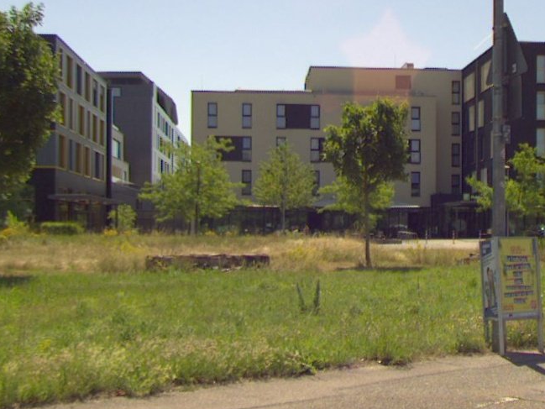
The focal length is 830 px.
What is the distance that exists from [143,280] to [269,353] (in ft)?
37.4

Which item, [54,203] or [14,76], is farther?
[54,203]

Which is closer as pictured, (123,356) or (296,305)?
(123,356)

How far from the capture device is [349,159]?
1073 inches

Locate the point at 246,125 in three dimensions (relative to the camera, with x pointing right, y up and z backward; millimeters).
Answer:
(-2320, 7062, -78279)

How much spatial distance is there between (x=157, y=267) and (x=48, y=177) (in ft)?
158

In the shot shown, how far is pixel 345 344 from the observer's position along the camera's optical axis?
844cm

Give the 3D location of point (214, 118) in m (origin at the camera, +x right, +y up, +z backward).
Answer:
(-5.21, 7.61, -78.21)

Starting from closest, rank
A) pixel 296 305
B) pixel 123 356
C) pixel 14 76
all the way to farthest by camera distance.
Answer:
pixel 123 356 → pixel 296 305 → pixel 14 76

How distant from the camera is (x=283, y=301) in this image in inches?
525

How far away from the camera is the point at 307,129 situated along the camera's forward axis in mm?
78010

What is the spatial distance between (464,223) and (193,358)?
70.1m

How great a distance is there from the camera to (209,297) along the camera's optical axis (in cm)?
1431

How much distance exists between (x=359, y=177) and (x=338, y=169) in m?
0.95

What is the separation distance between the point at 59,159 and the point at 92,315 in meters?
62.6

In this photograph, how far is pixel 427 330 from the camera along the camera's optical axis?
9844 mm

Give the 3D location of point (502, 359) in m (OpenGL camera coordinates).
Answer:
(2.35, -1.53, -8.33)

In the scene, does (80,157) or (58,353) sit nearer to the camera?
(58,353)

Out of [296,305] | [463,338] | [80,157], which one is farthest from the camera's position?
[80,157]

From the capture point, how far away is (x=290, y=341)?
27.1ft

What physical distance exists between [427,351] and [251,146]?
228 ft

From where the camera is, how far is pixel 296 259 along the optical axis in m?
25.3

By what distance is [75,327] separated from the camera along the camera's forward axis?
10.2 metres
